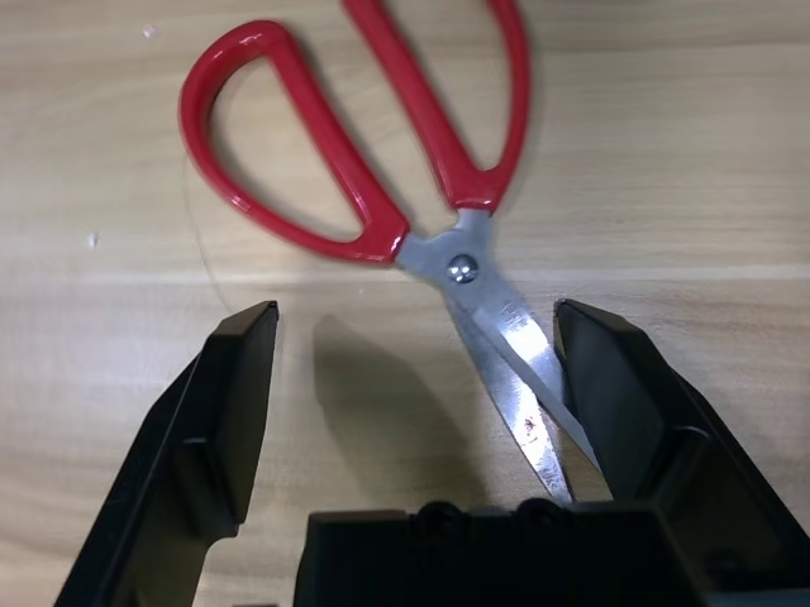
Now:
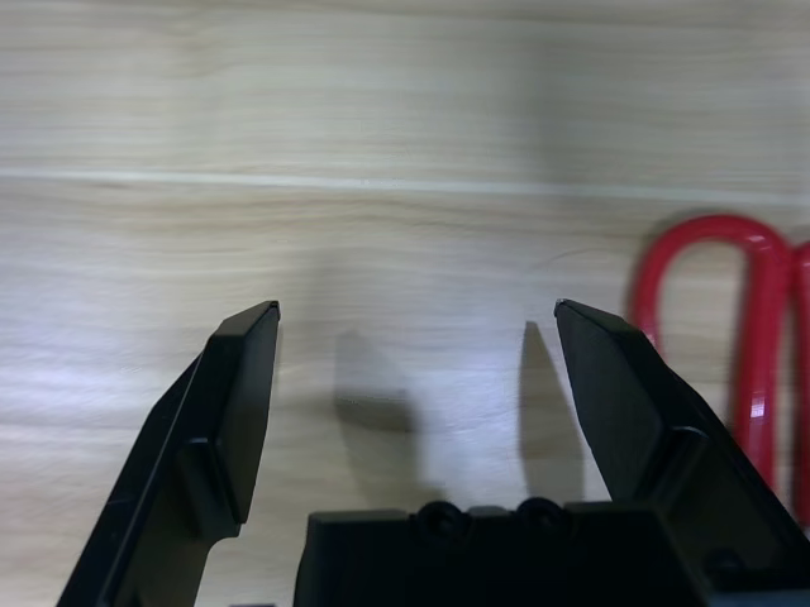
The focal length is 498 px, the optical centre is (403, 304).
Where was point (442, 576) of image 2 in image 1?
on the gripper
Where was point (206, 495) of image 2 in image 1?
on the gripper
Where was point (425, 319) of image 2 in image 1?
hidden
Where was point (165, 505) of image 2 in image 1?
on the gripper
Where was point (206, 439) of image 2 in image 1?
on the gripper
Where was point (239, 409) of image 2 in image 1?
on the gripper
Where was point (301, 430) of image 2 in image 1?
hidden
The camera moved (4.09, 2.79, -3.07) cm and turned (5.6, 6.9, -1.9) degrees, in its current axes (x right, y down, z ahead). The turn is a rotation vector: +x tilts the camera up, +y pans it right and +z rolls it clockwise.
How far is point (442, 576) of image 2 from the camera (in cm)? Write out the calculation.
In image 1: it moves with the camera, so can't triangulate
Estimated depth ≈ 5.7 cm
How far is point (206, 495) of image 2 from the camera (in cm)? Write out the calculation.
In image 1: it moves with the camera, so can't triangulate
Estimated depth ≈ 8.1 cm
